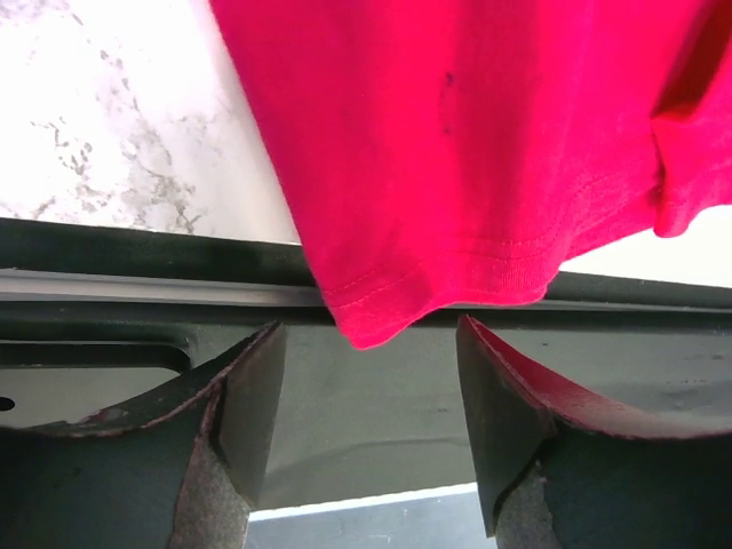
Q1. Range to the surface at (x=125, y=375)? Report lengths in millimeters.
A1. 135 mm

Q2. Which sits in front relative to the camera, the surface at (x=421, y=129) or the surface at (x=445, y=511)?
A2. the surface at (x=421, y=129)

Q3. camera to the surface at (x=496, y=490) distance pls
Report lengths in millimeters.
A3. 101 mm

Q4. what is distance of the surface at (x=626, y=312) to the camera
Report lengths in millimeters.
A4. 212 mm

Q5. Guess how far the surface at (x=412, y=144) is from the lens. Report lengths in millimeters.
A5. 123 mm

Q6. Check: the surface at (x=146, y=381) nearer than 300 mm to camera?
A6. yes

